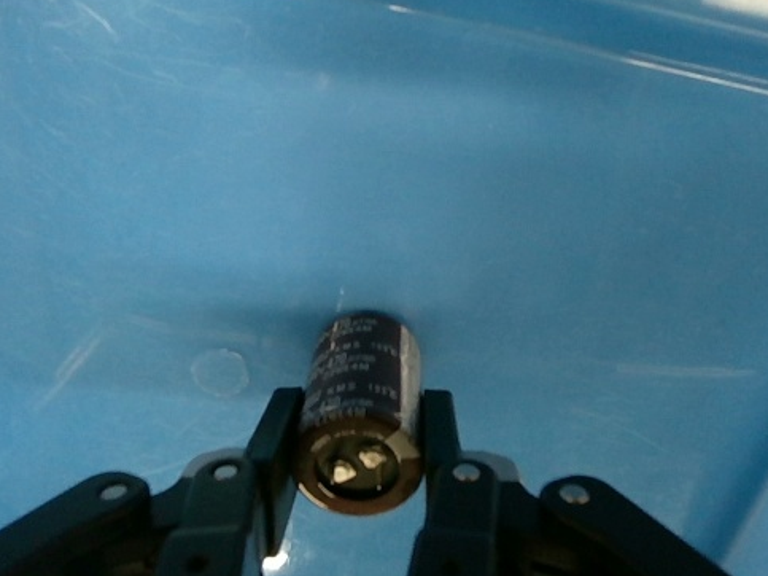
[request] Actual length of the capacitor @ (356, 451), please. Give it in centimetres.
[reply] 4.9 cm
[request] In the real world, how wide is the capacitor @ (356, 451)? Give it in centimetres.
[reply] 2.6 cm
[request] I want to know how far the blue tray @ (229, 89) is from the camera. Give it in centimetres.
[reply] 14.5 cm
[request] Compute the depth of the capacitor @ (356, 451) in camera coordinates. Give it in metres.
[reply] 0.132 m
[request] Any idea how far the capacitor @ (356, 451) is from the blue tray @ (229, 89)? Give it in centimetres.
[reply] 8.7 cm
